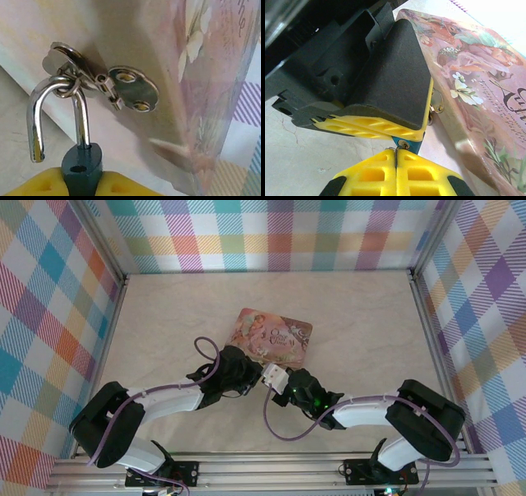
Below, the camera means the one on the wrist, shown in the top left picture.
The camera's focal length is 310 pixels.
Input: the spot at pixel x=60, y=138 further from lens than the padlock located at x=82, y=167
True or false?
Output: True
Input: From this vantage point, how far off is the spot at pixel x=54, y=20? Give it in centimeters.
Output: 8.0cm
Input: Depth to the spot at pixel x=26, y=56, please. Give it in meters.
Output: 0.113m
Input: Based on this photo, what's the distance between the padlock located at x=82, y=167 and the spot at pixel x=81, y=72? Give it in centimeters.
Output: 2.7cm
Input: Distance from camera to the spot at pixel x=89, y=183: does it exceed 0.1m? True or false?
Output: False
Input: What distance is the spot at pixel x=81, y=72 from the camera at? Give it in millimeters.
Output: 89mm
